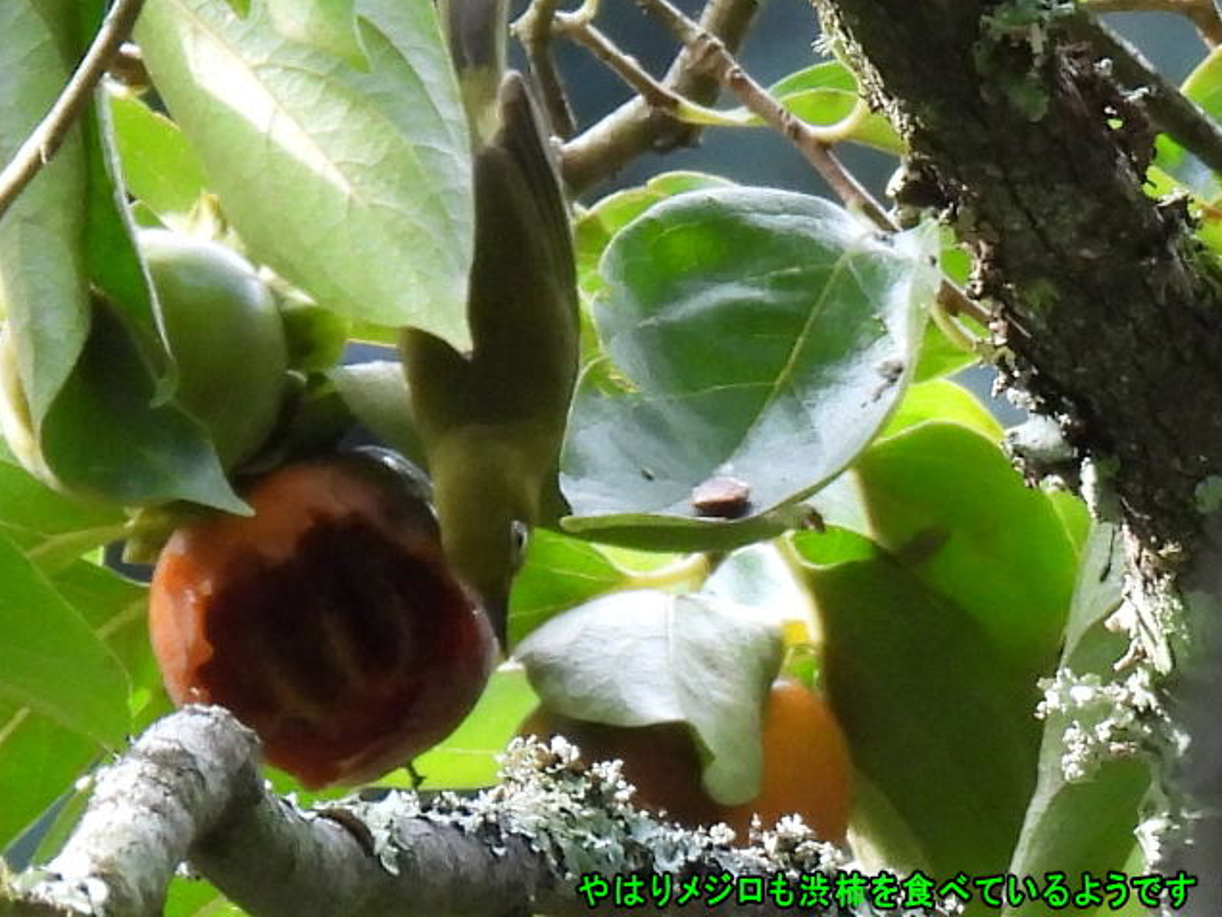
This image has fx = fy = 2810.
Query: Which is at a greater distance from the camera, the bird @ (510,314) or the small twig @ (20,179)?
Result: The bird
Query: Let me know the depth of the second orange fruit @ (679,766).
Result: Roughly 17.9 inches
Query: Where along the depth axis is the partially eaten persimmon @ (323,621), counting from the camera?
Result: Roughly 17.2 inches
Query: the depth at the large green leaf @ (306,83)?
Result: Roughly 15.7 inches
